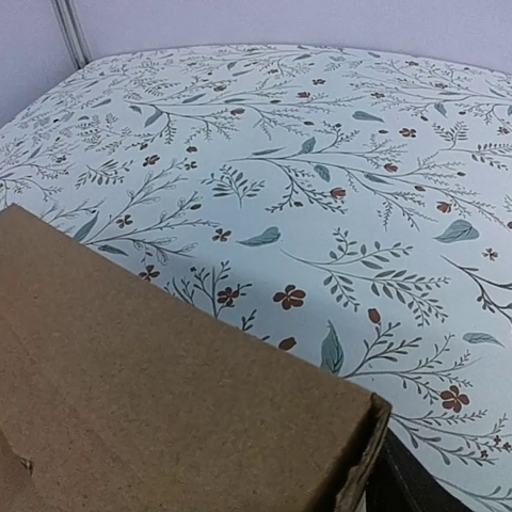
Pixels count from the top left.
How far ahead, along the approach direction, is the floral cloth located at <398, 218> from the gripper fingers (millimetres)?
161
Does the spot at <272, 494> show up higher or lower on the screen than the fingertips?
lower
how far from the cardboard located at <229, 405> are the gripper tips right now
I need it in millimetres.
33
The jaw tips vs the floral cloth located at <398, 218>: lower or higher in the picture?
lower
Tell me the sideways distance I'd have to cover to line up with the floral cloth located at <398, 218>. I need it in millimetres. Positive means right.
80
